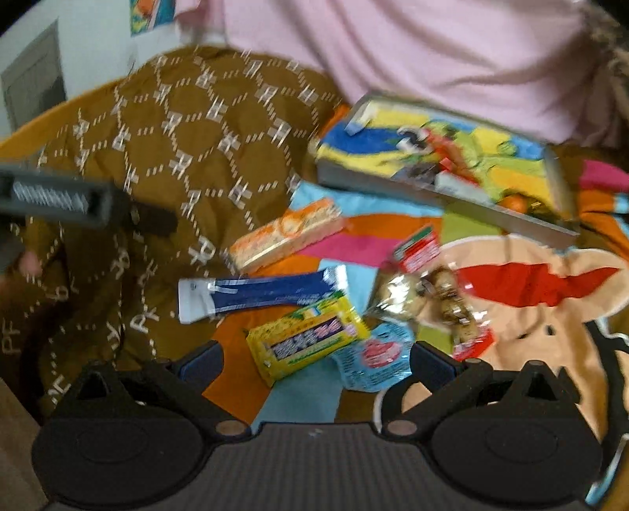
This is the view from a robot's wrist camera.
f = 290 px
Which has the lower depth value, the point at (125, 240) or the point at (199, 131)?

point at (125, 240)

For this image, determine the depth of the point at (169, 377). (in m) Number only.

0.075

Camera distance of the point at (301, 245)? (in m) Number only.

0.317

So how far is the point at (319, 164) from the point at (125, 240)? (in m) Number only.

0.249

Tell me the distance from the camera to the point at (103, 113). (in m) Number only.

0.307

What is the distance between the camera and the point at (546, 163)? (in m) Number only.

0.359

